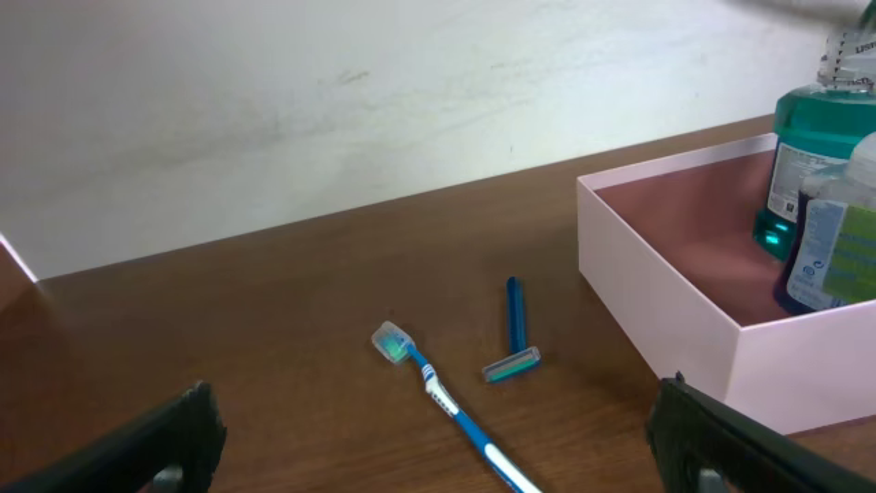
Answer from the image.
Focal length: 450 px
the blue toothbrush at pixel 393,343 less than 20 centimetres from the end effector fingertips
Nope.

How far apart sideways are the gripper tips and the teal mouthwash bottle at pixel 826,111, and in what direction?
Right by 25.7 centimetres.

In image space from the wrist cam, does the gripper go up or down toward the teal mouthwash bottle at pixel 826,111?
Up.

find the forward offset of the teal mouthwash bottle at pixel 826,111 from the fingertips along the gripper's pointing direction
23.2 centimetres.

